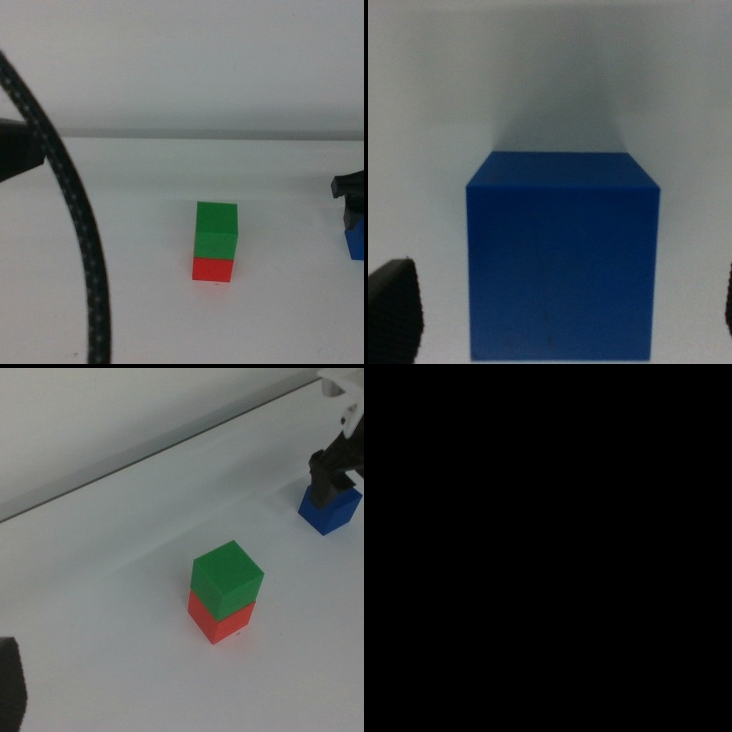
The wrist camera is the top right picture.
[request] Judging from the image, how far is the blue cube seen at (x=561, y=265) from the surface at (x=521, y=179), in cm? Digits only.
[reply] 2.7
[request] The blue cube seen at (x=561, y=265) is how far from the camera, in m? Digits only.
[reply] 0.128
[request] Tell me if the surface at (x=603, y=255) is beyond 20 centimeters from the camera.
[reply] No
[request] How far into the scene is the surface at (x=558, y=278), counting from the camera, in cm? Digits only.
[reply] 12.9
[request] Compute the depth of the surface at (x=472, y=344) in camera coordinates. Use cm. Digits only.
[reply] 13.2
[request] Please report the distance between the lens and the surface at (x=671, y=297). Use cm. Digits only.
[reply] 18.1
